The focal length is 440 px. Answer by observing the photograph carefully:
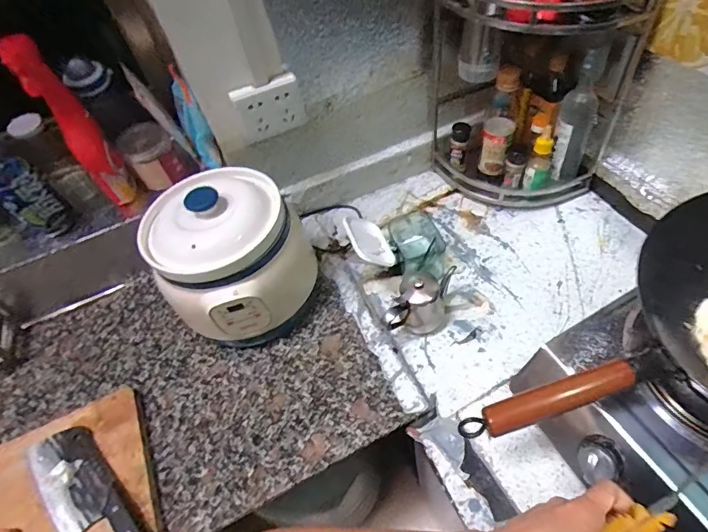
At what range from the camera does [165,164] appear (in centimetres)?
77.7

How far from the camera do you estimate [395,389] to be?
66.2cm

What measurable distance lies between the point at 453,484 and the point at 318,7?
717 mm

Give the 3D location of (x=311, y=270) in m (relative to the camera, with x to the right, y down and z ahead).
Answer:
(-0.067, 0.007, 0.718)

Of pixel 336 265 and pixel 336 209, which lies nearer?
pixel 336 265

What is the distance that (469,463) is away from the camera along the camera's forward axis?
60.3cm

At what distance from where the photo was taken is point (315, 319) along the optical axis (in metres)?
0.77

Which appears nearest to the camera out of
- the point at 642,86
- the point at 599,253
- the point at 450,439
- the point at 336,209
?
the point at 450,439

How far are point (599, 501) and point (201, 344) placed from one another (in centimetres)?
63.2

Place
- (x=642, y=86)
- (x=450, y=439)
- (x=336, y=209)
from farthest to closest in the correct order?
(x=336, y=209), (x=642, y=86), (x=450, y=439)

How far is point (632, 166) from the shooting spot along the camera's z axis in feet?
2.53

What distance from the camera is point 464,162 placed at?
2.983ft

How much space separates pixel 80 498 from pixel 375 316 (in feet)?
1.55

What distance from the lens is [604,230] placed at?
0.80 m

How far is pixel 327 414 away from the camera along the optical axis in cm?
66.0

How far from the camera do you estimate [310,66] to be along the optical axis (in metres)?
0.71

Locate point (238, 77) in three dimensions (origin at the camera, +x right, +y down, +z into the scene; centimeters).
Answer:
(-17.1, -28.2, 67.4)

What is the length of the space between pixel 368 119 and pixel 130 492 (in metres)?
0.70

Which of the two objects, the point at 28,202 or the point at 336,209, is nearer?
the point at 28,202

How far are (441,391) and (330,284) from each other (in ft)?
0.90

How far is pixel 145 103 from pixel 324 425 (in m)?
0.58

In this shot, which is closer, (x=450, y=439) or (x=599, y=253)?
(x=450, y=439)

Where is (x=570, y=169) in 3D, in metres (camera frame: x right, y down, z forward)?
(0.420, -0.186, 0.805)
